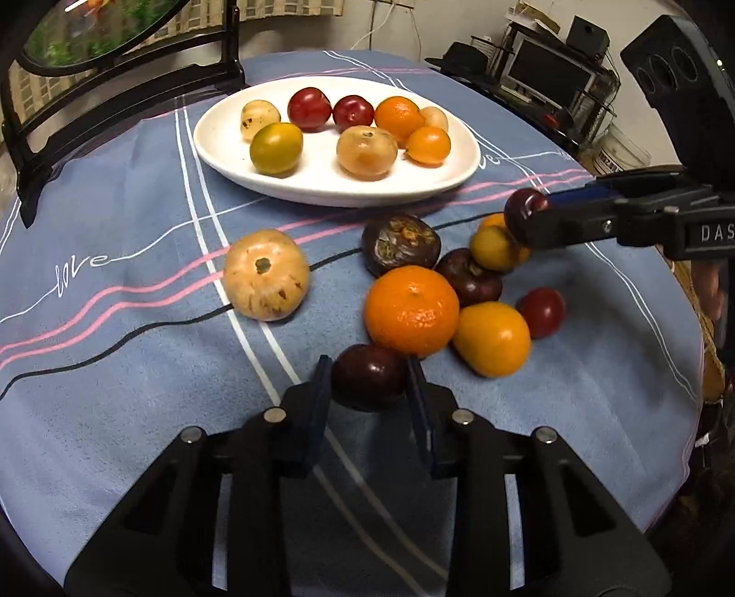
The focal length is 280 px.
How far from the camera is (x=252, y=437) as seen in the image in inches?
2.60

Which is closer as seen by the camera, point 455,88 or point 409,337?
point 409,337

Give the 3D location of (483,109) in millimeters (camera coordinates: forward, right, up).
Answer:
(358, 188, 293)

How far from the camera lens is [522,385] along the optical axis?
0.14 m

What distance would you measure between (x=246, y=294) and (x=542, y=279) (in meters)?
0.20

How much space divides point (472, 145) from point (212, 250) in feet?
0.76

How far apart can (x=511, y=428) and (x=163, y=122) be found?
0.46 m

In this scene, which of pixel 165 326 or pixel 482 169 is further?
pixel 482 169

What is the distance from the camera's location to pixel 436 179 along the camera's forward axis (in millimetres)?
214

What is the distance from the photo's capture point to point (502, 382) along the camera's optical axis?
0.14 meters

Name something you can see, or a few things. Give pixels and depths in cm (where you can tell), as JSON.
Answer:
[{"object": "tan fruit", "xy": [265, 274], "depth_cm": 12.2}, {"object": "monitor", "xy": [547, 69]}, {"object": "dark purple plum", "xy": [370, 381], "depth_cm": 10.7}, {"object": "red plum", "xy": [542, 312], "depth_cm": 14.1}, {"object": "white plate", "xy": [221, 152], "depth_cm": 18.4}, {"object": "dark mangosteen", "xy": [401, 244], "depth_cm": 14.9}]

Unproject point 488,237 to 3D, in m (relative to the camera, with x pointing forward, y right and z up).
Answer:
(0.140, 0.065, 0.029)

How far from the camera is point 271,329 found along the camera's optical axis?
0.14m

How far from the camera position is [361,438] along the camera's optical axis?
0.11 m

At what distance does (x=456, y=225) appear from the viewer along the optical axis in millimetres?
196

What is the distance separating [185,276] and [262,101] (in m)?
0.17

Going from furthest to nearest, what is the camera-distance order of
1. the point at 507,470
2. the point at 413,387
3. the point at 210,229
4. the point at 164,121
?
1. the point at 164,121
2. the point at 210,229
3. the point at 413,387
4. the point at 507,470

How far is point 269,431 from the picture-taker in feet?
0.23
